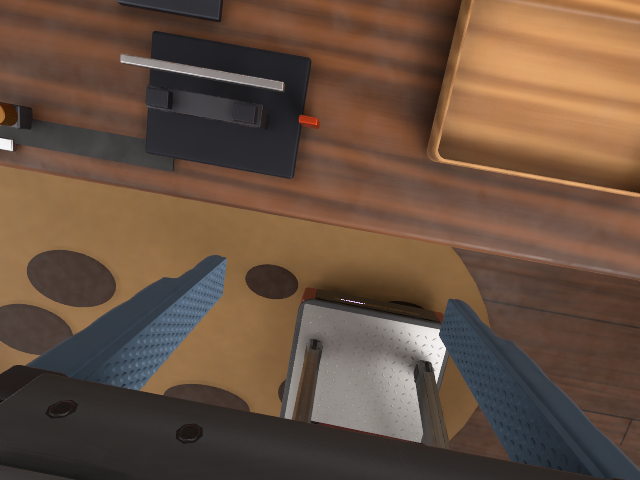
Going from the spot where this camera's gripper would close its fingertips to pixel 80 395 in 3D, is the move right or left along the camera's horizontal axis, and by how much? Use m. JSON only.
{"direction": "left", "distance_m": 0.055}

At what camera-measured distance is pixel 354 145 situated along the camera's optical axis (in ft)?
1.661

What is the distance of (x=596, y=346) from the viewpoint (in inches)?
54.32

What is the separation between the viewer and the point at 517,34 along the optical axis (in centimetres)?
46.1

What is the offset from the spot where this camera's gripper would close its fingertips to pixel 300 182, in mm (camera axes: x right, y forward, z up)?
(-37, 316, 118)

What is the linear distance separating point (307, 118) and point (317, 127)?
0.103ft

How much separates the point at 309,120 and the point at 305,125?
0.026m

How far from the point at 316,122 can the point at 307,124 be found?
0.042ft

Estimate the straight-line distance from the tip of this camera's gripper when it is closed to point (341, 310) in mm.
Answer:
1012

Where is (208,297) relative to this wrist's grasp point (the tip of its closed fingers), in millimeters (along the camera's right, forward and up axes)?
(-65, -27, 4)

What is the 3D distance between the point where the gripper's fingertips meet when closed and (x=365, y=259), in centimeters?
115.1

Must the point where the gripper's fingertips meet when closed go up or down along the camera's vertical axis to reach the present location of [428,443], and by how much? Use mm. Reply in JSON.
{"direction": "down", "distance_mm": 524}

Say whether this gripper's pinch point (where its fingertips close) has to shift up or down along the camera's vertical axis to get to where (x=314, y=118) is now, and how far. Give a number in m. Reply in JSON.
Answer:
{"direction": "up", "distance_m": 0.185}

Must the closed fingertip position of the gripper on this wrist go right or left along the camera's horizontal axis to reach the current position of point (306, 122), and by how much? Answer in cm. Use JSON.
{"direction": "left", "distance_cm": 2.5}

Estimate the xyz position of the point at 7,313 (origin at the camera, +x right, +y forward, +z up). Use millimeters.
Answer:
(-1299, 1463, -305)

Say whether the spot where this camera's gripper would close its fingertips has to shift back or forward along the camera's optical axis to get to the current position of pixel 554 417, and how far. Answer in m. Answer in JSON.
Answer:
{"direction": "back", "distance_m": 0.097}

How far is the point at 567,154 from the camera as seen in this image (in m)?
0.491

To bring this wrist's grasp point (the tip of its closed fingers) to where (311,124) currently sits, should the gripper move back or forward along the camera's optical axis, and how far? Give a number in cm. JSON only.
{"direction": "forward", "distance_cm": 23.6}

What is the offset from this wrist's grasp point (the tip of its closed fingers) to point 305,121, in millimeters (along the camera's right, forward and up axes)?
(-26, 235, 181)

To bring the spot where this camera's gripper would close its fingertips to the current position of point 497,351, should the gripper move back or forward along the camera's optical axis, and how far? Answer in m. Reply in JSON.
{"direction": "back", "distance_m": 0.060}
